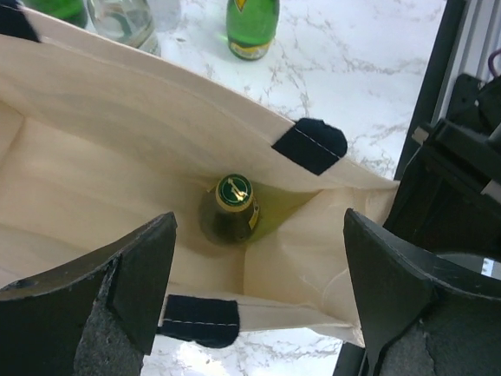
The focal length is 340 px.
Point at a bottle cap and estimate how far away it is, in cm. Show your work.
Position in the image: (235, 190)
Edges: (215, 192), (252, 192)
Apparent span = 252 − 215 = 37 px
Actual span ≈ 2.8 cm
Distance from the camera = focal length × actual span / apparent span = 340 × 2.8 / 37 = 25.7 cm
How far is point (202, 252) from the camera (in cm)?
41.0
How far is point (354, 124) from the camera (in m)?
0.491
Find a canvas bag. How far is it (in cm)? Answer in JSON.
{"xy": [58, 153], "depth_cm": 41.9}
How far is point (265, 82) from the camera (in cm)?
49.0
